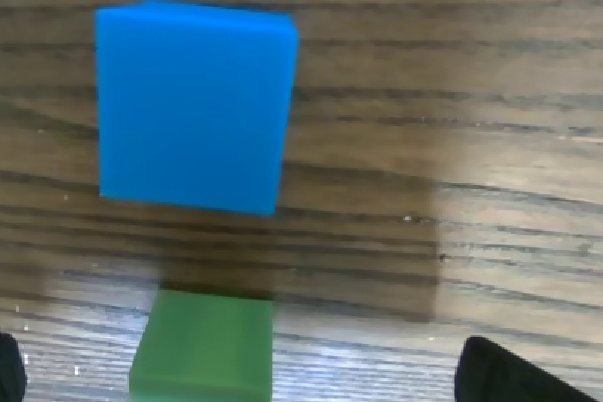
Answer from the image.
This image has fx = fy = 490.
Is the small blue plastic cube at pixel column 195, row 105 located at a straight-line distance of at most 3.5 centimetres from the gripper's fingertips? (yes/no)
No
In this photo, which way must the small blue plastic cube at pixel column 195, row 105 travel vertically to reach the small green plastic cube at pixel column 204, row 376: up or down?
down
